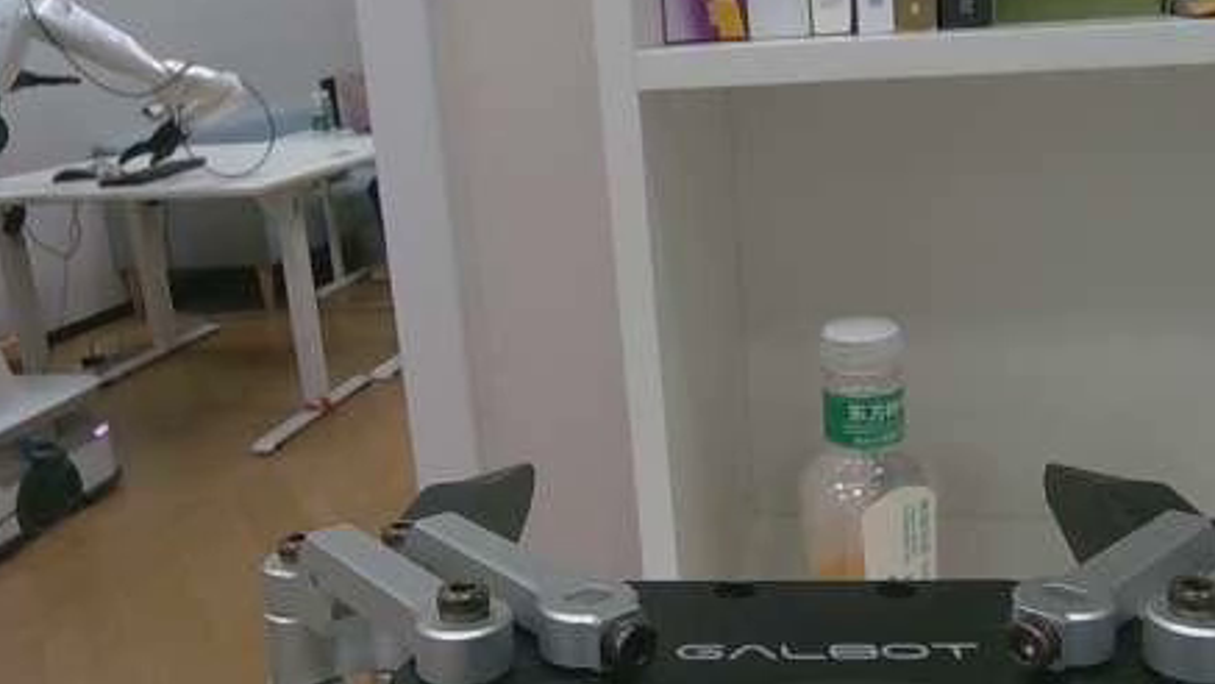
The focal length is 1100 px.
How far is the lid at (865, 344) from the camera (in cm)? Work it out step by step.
Real size ~ 3.9 cm
Edges: (821, 344), (902, 344)
Size in the image = 902 - 821 = 81 px
Depth = focal length * real size / size in the image = 1100 * 3.9 / 81 = 53.0 cm
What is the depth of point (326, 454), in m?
2.928
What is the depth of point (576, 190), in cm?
77.9
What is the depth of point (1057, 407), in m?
0.747
